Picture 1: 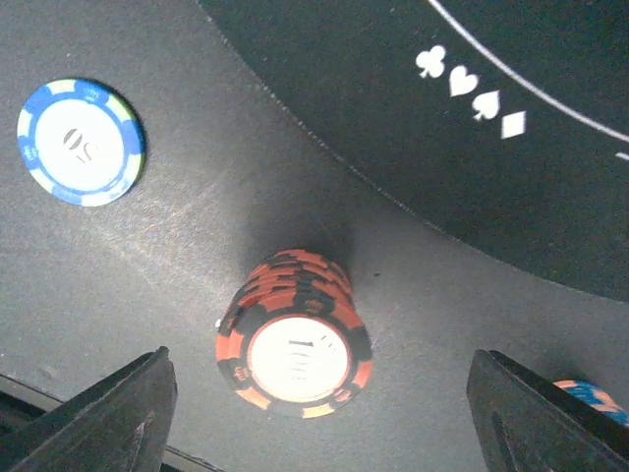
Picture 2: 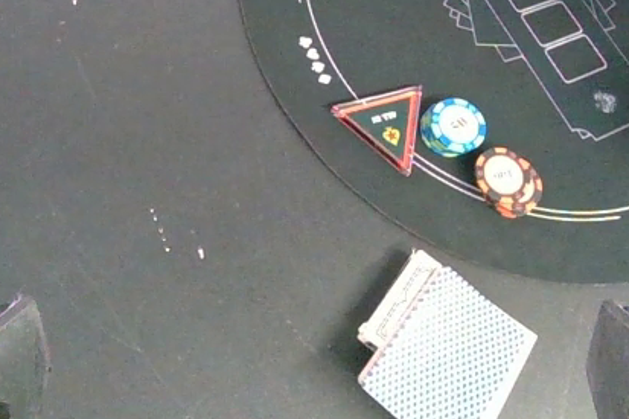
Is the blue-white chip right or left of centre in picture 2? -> right
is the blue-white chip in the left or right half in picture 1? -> left
